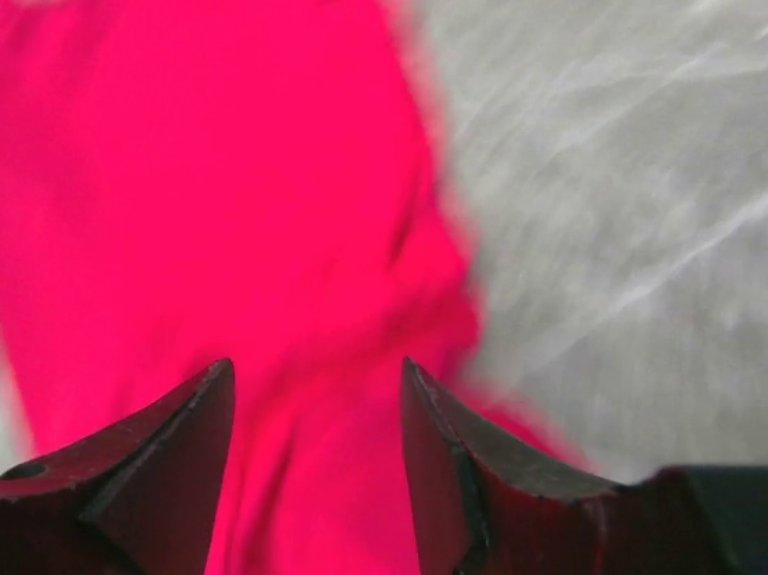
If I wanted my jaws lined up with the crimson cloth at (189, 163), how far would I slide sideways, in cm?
6.9 centimetres left.

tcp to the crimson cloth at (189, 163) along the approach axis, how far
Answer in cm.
That'd be 14.8 centimetres.

